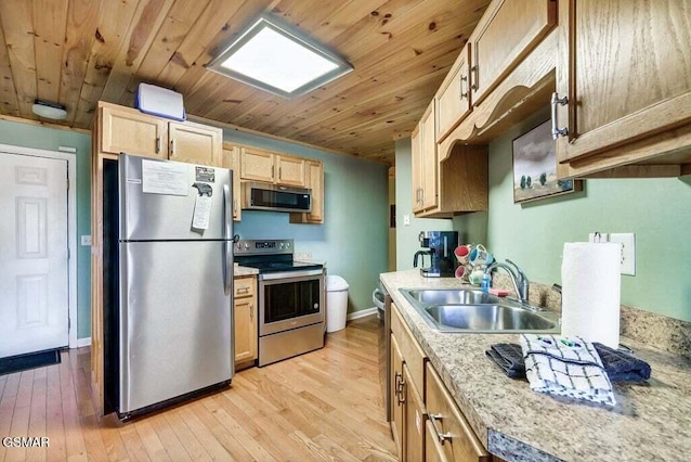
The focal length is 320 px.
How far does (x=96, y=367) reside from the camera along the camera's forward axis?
7.11 ft

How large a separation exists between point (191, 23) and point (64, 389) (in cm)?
260

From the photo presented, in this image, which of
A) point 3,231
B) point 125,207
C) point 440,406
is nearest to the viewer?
point 440,406

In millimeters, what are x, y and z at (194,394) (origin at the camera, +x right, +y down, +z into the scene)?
(-1037, 1119, 2191)

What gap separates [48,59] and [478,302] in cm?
286

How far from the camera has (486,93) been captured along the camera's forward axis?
1.19m

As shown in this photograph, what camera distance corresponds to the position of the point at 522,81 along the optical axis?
96 centimetres

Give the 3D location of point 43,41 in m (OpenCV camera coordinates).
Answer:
(-1.67, -1.04, 1.77)

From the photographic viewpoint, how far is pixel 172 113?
2.30 m

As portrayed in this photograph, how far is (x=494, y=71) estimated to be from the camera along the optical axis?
3.66 ft

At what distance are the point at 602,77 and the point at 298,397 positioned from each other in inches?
91.7

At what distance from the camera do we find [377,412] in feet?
6.69

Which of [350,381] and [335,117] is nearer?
[350,381]

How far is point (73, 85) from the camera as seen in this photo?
2294 millimetres

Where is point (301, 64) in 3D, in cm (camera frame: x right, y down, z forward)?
(-27, -103, 198)

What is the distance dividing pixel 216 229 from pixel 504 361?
1.98 meters

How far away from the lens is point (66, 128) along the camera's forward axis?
121 inches

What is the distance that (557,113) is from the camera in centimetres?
76

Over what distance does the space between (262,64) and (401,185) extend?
2077mm

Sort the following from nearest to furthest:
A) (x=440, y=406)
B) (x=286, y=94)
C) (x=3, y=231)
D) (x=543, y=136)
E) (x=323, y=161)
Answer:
(x=440, y=406)
(x=543, y=136)
(x=286, y=94)
(x=3, y=231)
(x=323, y=161)

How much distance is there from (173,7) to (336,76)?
96 centimetres

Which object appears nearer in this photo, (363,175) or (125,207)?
(125,207)

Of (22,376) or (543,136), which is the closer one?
(543,136)
